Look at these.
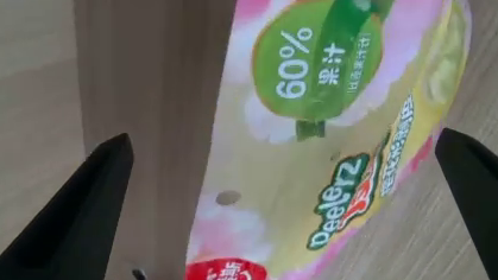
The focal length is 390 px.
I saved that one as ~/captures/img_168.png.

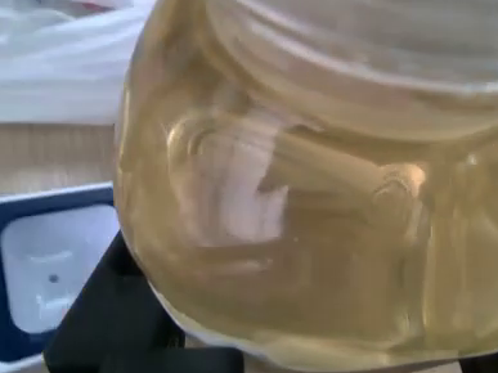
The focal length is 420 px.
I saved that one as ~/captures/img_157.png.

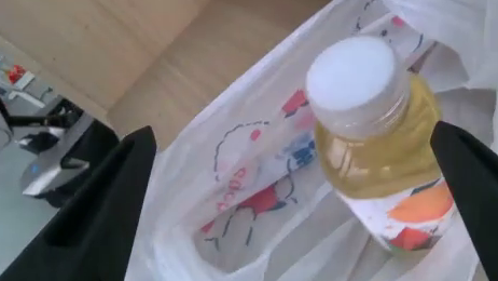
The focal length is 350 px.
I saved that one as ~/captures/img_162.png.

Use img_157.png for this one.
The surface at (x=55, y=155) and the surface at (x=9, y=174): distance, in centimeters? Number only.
3
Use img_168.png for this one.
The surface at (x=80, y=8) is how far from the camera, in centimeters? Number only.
35
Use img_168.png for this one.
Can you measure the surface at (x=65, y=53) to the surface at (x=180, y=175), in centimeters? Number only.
16
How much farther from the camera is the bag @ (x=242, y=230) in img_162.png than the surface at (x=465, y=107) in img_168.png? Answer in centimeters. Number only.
6
